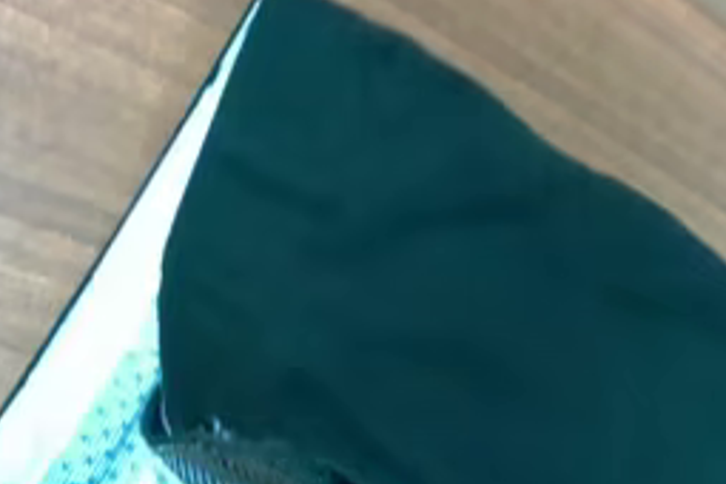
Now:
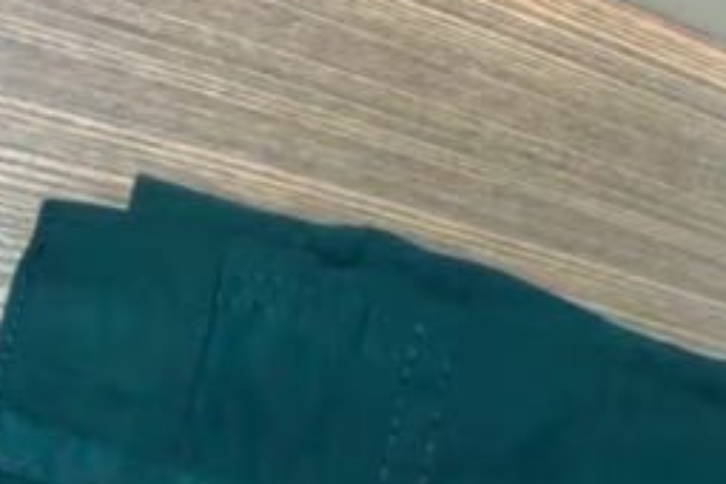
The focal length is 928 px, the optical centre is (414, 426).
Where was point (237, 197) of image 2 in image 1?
out of view
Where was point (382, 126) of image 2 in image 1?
out of view
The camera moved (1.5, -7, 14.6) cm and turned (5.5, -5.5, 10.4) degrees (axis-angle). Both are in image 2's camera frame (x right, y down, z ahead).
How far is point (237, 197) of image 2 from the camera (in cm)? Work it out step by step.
Match in image 1: out of view, so can't triangulate
Depth by eye ≈ 22.3 cm
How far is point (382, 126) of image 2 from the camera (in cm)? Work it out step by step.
Match in image 1: out of view, so can't triangulate
Depth by eye ≈ 24.4 cm
